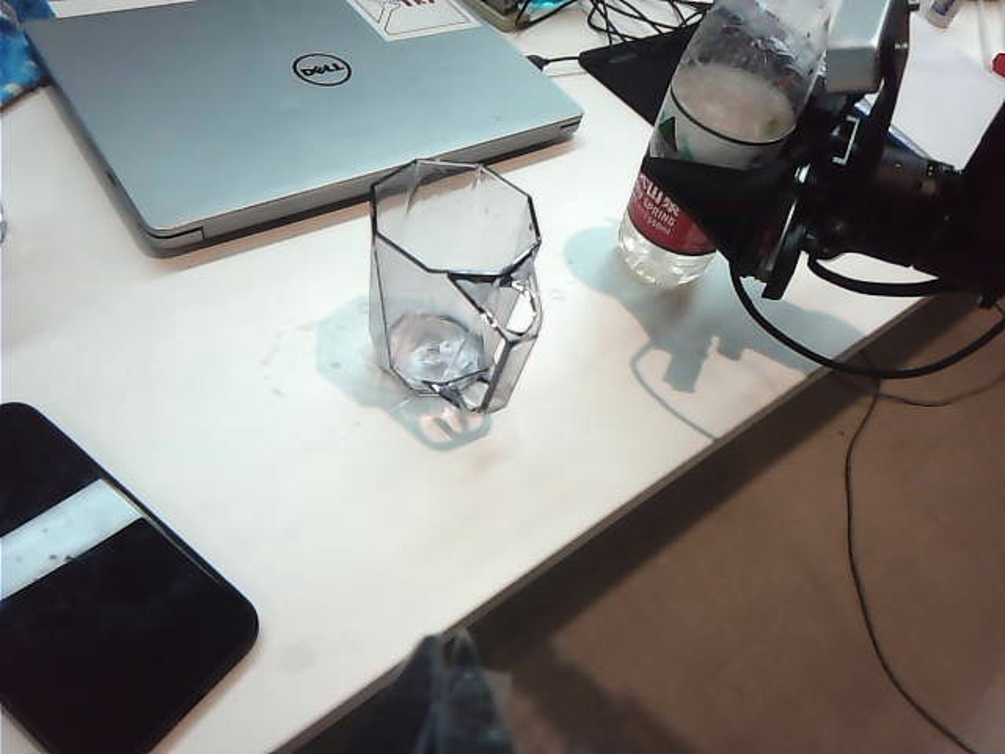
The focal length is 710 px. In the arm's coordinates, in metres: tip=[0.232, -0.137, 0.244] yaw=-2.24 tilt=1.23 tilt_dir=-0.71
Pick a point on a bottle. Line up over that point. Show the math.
Bottle: pixel (727, 95)
Spot straight below the gripper: below the picture
Gap right in the picture ~ 0.120 m
Gap up in the picture ~ 0.316 m
Picture right, in the arm's axes = (cos(yaw), sin(yaw)) = (cos(-2.24), sin(-2.24)) = (-0.620, -0.784)
Picture up, in the arm's axes = (-sin(yaw), cos(yaw)) = (0.784, -0.620)
Move = gap right * picture right + gap up * picture up = 0.120 * (-0.620, -0.784) + 0.316 * (0.784, -0.620) = (0.173, -0.290) m
Target = tip + move = (0.232, -0.137) + (0.173, -0.290) = (0.405, -0.427) m
Length of the move = sqrt(0.173**2 + (-0.290)**2) = 0.338 m
Lined up to begin with (within 0.02 m)? 0.338 >= 0.02, so no
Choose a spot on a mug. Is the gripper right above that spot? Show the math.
Mug: pixel (451, 281)
Spot straight below the gripper: below the picture
Gap right in the picture ~ -0.006 m
Gap up in the picture ~ 0.197 m
Picture right, in the arm's axes = (cos(yaw), sin(yaw)) = (cos(-2.24), sin(-2.24)) = (-0.620, -0.784)
Picture up, in the arm's axes = (-sin(yaw), cos(yaw)) = (0.784, -0.620)
Move = gap right * picture right + gap up * picture up = -0.006 * (-0.620, -0.784) + 0.197 * (0.784, -0.620) = (0.158, -0.117) m
Target = tip + move = (0.232, -0.137) + (0.158, -0.117) = (0.390, -0.254) m
Length of the move = sqrt(0.158**2 + (-0.117)**2) = 0.197 m
Lined up (within 0.02 m)? 0.197 >= 0.02, so no
